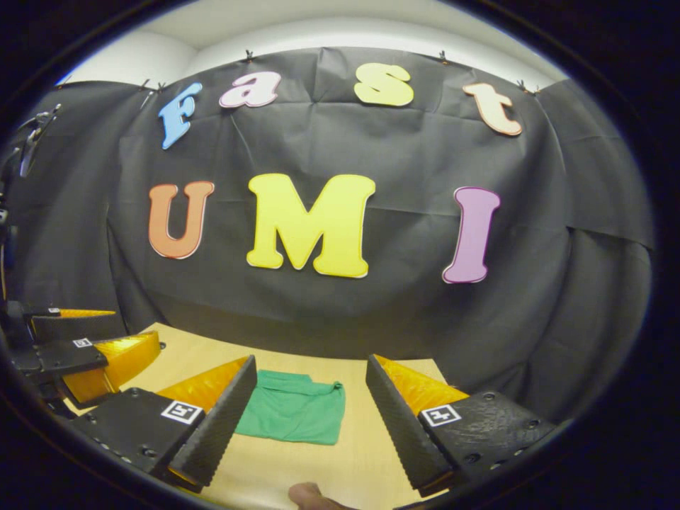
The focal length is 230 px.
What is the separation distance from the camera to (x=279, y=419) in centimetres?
39.2

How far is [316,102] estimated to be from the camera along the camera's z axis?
0.568m

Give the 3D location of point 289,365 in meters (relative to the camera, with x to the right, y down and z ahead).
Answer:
(-0.155, 0.404, 0.640)

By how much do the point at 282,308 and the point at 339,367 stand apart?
0.297 m

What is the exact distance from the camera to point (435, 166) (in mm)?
571

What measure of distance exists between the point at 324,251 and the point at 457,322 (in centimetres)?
50.6

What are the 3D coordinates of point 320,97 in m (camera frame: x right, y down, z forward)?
(-0.043, -0.579, 0.563)

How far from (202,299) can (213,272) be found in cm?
12.7

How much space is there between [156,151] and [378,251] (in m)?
0.935

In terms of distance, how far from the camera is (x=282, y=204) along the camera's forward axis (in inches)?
23.86

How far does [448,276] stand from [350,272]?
285mm

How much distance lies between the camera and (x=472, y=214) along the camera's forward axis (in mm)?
564

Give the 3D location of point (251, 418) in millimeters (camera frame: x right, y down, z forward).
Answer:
(-198, 445, 375)

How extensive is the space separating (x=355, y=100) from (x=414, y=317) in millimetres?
797

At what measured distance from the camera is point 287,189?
601 mm

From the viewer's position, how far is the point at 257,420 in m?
0.373

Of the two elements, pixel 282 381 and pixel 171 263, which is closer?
pixel 282 381

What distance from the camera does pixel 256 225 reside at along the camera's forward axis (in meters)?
0.622

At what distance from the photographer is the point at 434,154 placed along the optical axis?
1.862ft
